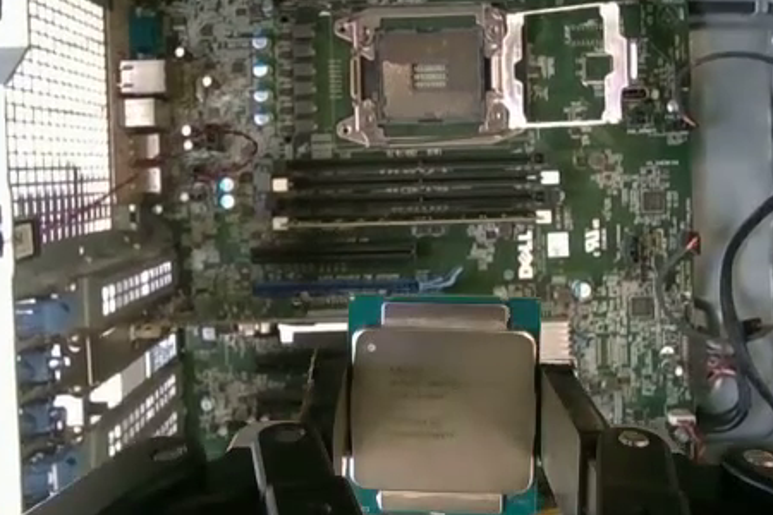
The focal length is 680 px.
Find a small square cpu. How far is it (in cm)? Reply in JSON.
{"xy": [442, 404], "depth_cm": 15.8}
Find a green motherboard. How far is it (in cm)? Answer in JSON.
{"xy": [421, 100], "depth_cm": 37.2}
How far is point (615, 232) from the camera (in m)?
0.377
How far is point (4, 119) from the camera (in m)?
0.229
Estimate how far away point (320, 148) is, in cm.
37.6
